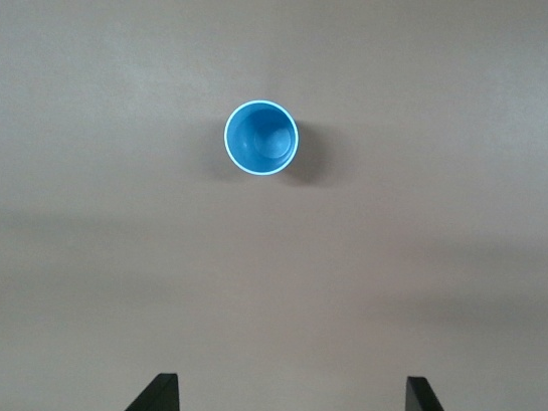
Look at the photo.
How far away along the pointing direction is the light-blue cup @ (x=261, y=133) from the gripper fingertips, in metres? 0.374 m from the fingertips.
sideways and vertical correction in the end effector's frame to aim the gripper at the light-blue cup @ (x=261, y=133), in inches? You'd move 2.5 in to the left and 6.4 in up.
